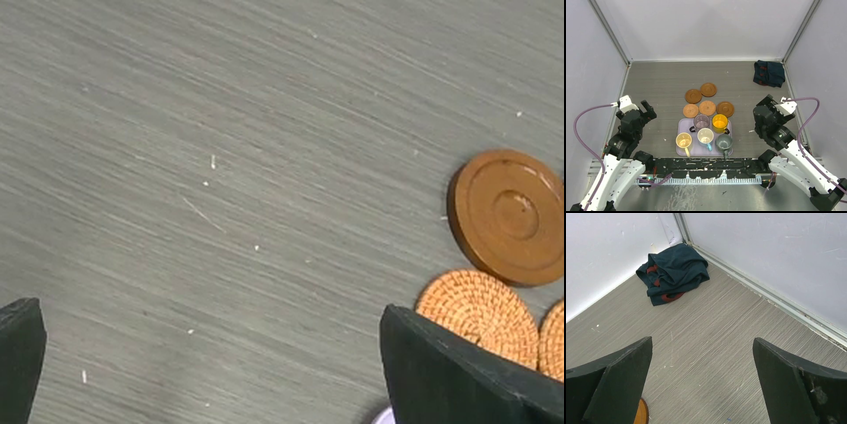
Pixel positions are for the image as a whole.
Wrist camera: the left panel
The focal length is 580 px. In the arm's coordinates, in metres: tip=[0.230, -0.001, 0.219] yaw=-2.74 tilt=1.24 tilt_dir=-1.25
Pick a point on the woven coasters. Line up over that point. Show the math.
Woven coasters: at (476, 315)
Where the gripper would land: (130, 393)
Gap right in the image ≈ 0.237 m
Gap up in the image ≈ 0.059 m
Image right, in the arm's axes = (cos(yaw), sin(yaw)) = (cos(-2.74), sin(-2.74)) = (-0.920, -0.391)
Image up, in the arm's axes = (-sin(yaw), cos(yaw)) = (0.391, -0.920)
Move = gap right × image right + gap up × image up = 0.237 × (-0.920, -0.391) + 0.059 × (0.391, -0.920) = (-0.195, -0.147) m
New position = tip + move = (0.230, -0.001) + (-0.195, -0.147) = (0.035, -0.148) m
Distance to move = √((-0.195)² + (-0.147)²) = 0.244 m
Already lined up (within 0.02 m)? 0.244 ≥ 0.02, so no
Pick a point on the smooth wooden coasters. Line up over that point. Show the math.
Smooth wooden coasters: at (513, 215)
Where the gripper would land: (130, 393)
Gap right in the image ≈ 0.282 m
Gap up in the image ≈ 0.140 m
Image right, in the arm's axes = (cos(yaw), sin(yaw)) = (cos(-2.74), sin(-2.74)) = (-0.920, -0.391)
Image up, in the arm's axes = (-sin(yaw), cos(yaw)) = (0.391, -0.920)
Move = gap right × image right + gap up × image up = 0.282 × (-0.920, -0.391) + 0.140 × (0.391, -0.920) = (-0.205, -0.239) m
New position = tip + move = (0.230, -0.001) + (-0.205, -0.239) = (0.025, -0.240) m
Distance to move = √((-0.205)² + (-0.239)²) = 0.315 m
Already lined up (within 0.02 m)? 0.315 ≥ 0.02, so no
